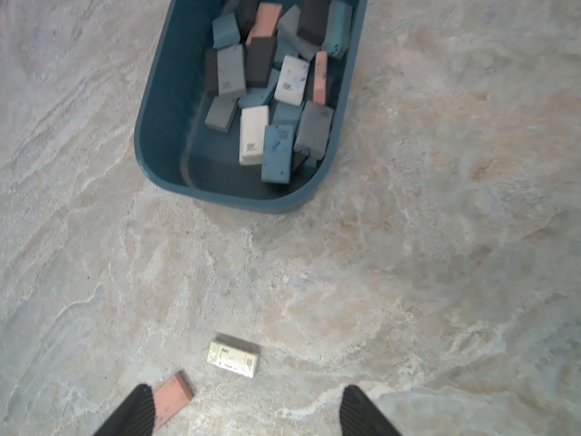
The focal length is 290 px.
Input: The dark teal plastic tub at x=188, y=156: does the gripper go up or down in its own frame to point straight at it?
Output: Up
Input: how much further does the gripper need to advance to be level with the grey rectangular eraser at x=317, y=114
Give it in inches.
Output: ~8.0 in
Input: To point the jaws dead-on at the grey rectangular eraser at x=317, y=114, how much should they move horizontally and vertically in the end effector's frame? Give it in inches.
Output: Right: 2.2 in / up: 2.5 in
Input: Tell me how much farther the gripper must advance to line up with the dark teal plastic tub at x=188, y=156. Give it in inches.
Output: ~9.2 in
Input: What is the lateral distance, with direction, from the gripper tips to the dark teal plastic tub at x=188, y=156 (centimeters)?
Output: Left: 6.4 cm
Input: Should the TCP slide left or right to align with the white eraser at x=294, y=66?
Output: Right
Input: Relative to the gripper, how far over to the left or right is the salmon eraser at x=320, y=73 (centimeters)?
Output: Right: 5.9 cm
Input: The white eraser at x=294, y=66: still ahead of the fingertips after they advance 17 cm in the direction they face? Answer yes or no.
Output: Yes
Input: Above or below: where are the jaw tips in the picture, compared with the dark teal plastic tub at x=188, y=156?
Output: Below
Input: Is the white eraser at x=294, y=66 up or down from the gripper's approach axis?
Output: Up
